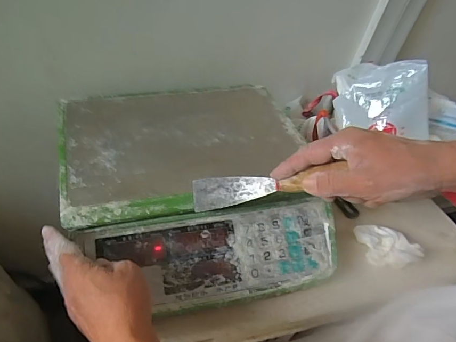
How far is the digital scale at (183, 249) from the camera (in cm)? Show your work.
Edge pixels: (59, 205), (332, 205)
Real span ≈ 36.3 cm
Apparent span = 332 - 59 = 273 px
Focal length ≈ 350 px
Depth = focal length * real span / apparent span = 350 * 36.3 / 273 = 46.5 cm
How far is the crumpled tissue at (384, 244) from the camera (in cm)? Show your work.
Edge pixels: (357, 241), (422, 247)
Real span ≈ 8.9 cm
Apparent span = sqrt((422 - 357)^2 + (247 - 241)^2) = 65 px
Depth = focal length * real span / apparent span = 350 * 8.9 / 65 = 47.9 cm
